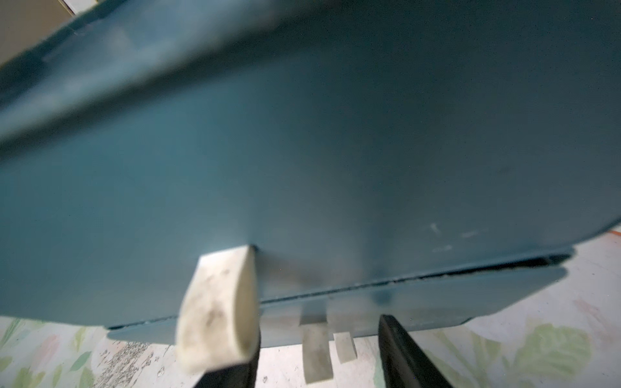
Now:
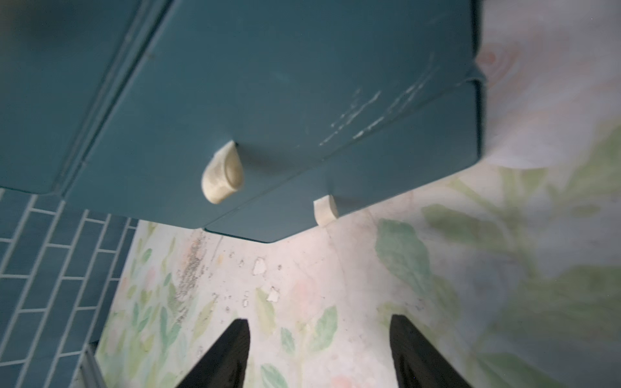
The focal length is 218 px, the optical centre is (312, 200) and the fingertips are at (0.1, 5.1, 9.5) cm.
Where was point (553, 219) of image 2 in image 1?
[508, 386]
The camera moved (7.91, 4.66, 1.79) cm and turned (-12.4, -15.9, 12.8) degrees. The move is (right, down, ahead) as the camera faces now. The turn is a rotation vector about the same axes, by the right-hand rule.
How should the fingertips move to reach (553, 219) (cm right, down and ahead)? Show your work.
In image 1: (508, 386)
Lens distortion: small
Without the rotation = (508, 386) rotated by (12.4, 15.9, -12.8) degrees = (654, 306)
Shift in x = 654 - 553 = 101 px
Pixels from centre = 654 - 312 = 342 px
Depth = (focal length * move right - pixels from centre * move ahead) / shift = (218 * 7.91 - 342 * 1.79) / 101 = (1724.38 - 612.18) / 101 = 1112.2 / 101 = 11.0 cm
Right of the camera = (x - centre x) * depth / focal length = (553 - 312) * 11.0 / 218 = 12.2 cm
Down from the camera = (y - centre y) * depth / focal length = (219 - 200) * 11.0 / 218 = 1.0 cm
From the fingertips = (right, down, depth) - fingertips = (12.2, 1.0, 11.0) - (0.1, 5.1, 9.5) = (12.1, -4.1, 1.5) cm
Would the fingertips close on that exact spot? no
